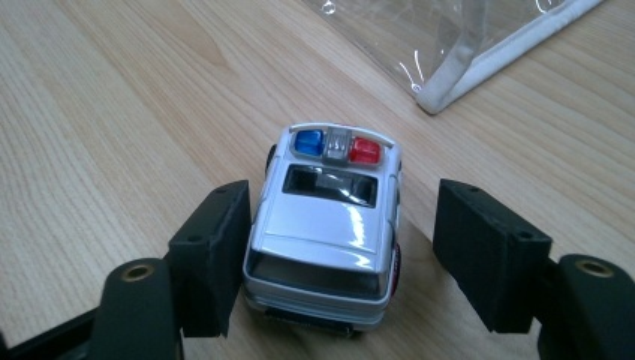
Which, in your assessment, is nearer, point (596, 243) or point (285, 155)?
point (285, 155)

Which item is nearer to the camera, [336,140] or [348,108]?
[336,140]

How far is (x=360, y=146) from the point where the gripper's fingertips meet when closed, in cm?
3.0

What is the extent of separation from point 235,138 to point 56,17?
12.8 cm

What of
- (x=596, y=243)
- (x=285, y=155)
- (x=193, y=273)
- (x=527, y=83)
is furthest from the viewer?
(x=527, y=83)

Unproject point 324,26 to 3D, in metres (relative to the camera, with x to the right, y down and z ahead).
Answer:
(0.004, -0.079, 0.166)

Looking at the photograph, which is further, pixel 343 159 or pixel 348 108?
pixel 348 108

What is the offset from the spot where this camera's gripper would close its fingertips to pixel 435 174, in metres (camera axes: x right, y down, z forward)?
(0.036, -0.011, 0.010)

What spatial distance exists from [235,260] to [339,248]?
0.025 metres

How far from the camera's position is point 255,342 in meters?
0.093

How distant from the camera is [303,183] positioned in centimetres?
7.9

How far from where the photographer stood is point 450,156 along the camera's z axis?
127 millimetres

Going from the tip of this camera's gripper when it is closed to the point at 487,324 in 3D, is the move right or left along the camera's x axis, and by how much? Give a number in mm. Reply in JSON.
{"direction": "right", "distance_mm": 29}

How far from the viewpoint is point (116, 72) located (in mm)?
147

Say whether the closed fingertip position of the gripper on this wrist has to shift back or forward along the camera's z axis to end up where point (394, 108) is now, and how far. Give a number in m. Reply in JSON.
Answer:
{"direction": "forward", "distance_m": 0.027}

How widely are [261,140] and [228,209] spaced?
0.058 metres

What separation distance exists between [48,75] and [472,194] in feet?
0.591

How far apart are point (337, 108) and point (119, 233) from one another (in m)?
0.094

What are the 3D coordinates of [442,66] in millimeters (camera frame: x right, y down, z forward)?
(50, -45, 128)

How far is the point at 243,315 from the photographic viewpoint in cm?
9.6

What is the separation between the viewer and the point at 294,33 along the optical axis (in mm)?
163

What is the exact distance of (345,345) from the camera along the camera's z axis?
0.305ft

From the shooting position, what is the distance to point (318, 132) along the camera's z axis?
0.085 metres

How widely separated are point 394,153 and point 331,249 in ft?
0.098

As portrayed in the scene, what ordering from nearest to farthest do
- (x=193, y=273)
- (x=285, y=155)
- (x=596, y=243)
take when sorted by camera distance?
(x=193, y=273) → (x=285, y=155) → (x=596, y=243)

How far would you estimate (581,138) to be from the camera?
0.133 metres

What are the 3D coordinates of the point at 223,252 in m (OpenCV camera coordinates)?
(-0.019, 0.015, 0.068)
